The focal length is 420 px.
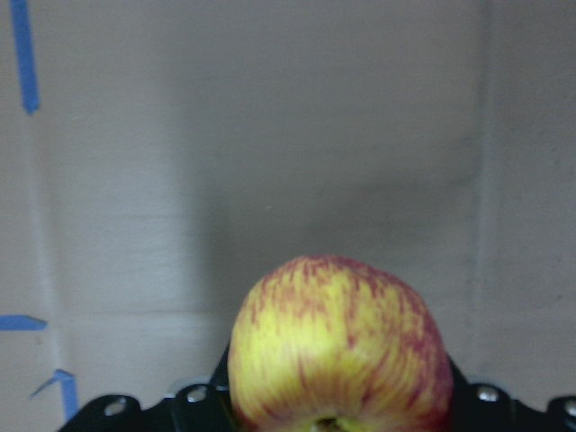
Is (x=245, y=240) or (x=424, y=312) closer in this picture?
(x=424, y=312)

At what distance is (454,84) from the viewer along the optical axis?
0.219 metres

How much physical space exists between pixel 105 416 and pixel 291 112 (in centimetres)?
16.9

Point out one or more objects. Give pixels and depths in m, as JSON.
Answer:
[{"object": "apple", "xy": [337, 346], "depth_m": 0.104}]

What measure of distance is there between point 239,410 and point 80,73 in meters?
0.205

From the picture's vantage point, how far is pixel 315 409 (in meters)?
0.105

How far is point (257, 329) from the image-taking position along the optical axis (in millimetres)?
113

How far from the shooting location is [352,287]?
0.373 ft

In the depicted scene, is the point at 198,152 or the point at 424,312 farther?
the point at 198,152

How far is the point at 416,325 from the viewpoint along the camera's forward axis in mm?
113

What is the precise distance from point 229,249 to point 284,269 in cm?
12.3

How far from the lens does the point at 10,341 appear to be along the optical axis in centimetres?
26.7

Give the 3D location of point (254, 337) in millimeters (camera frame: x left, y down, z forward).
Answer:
(11, 33, 112)

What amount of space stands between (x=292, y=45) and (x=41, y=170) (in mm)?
160

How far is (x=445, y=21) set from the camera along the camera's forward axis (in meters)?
0.213

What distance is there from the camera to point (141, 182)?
24.0cm

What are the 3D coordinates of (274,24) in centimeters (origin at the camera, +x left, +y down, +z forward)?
(1.1, -10.0, 21.9)

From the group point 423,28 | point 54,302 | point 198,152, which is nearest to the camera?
point 423,28
